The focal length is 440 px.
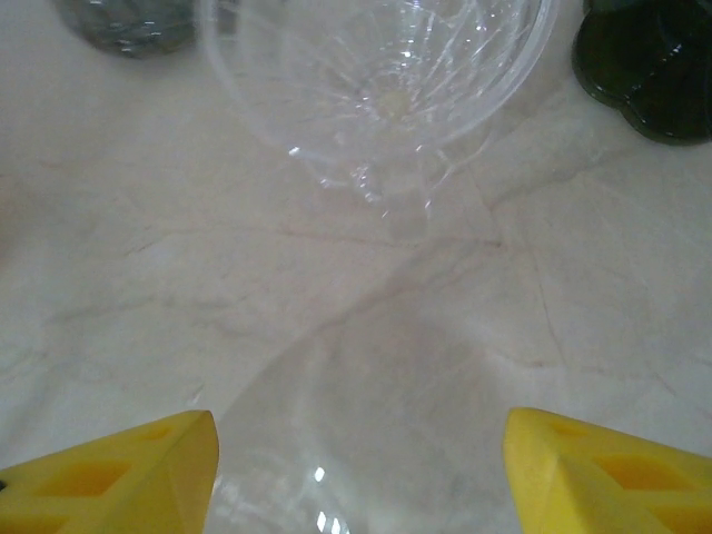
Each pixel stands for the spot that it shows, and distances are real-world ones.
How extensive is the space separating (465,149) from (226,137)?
0.384ft

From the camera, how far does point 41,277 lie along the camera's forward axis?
23.2 centimetres

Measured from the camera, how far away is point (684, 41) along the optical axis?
0.170 m

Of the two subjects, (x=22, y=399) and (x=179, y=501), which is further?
(x=22, y=399)

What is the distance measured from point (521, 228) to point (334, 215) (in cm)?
8.4

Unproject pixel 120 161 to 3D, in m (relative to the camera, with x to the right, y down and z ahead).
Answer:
(-0.121, -0.056, 0.229)

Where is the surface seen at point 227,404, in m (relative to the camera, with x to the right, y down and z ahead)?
(-0.059, 0.065, 0.208)

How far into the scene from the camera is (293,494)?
0.654 ft

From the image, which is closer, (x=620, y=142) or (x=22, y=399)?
(x=620, y=142)

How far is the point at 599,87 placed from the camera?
7.21 inches

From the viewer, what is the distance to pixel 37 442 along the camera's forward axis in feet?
0.737

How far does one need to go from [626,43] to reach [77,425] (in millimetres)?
306

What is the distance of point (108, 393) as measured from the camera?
22.0 centimetres

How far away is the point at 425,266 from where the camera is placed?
19.7 centimetres

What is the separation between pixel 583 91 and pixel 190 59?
0.629 ft

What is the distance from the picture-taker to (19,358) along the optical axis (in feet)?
0.756

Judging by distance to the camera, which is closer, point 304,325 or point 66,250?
point 304,325

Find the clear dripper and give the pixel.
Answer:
(377, 78)
